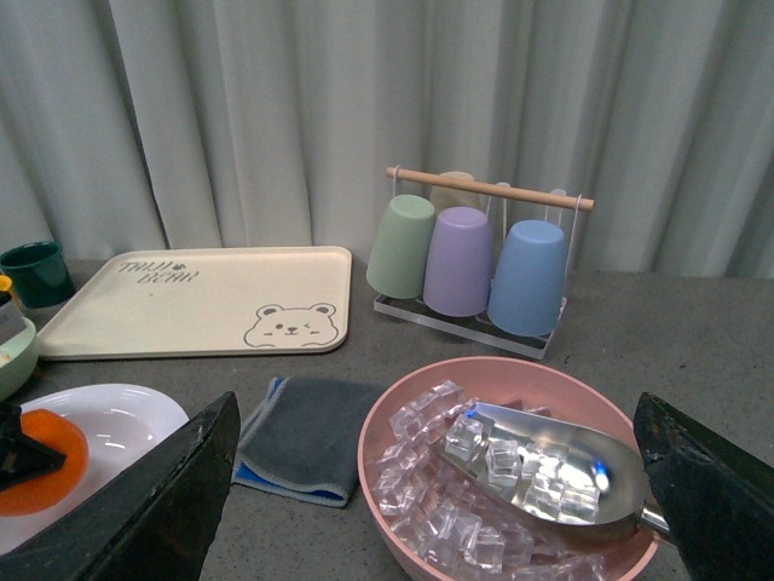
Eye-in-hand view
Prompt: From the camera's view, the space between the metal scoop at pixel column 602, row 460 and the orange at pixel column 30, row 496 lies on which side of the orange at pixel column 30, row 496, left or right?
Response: right

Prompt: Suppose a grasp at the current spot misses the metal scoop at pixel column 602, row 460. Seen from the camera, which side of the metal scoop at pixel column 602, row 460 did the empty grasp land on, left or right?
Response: left

